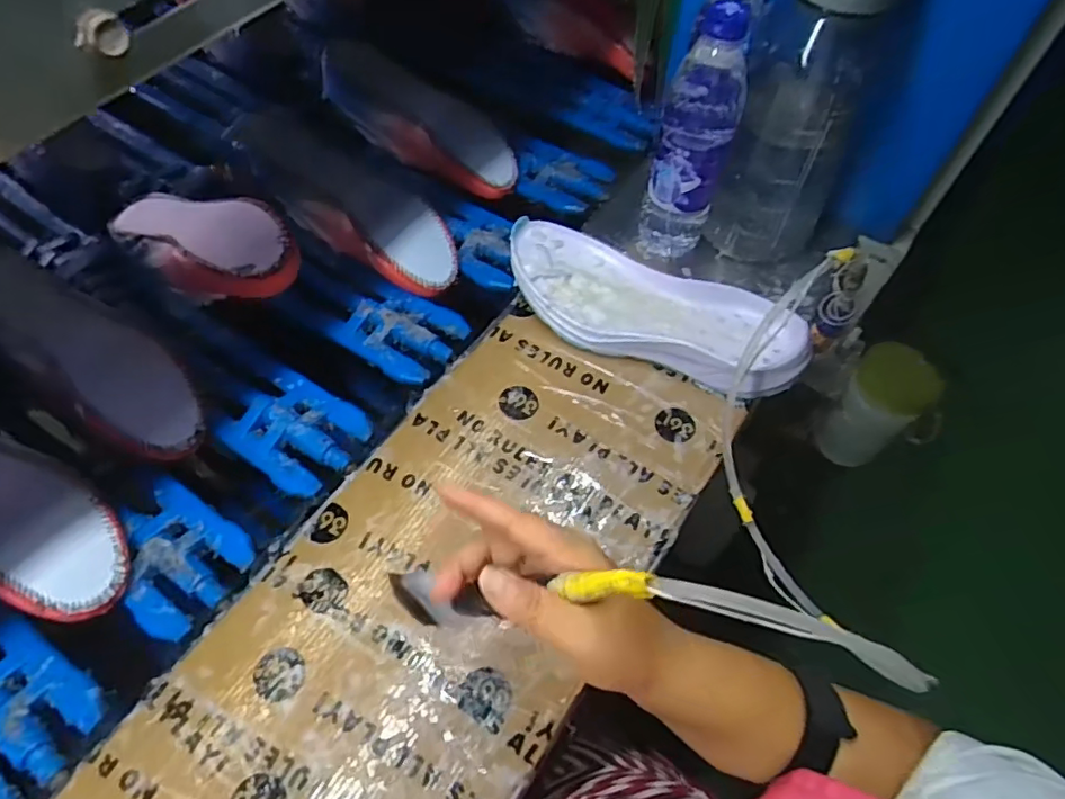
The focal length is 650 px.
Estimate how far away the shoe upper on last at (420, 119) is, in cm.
74.7
